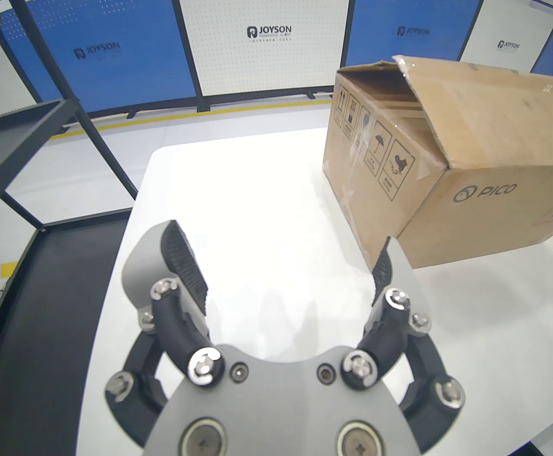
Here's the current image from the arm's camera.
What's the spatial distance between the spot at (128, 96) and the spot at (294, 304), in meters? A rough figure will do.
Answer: 2.44 m
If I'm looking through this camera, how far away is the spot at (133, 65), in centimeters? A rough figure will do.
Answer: Maybe 162 cm.
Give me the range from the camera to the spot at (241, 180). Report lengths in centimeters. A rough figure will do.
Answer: That's 39 cm.
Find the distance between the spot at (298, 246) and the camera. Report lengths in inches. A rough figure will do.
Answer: 12 in.
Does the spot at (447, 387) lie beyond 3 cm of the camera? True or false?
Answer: True
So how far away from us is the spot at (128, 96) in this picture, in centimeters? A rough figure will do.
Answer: Maybe 177 cm.
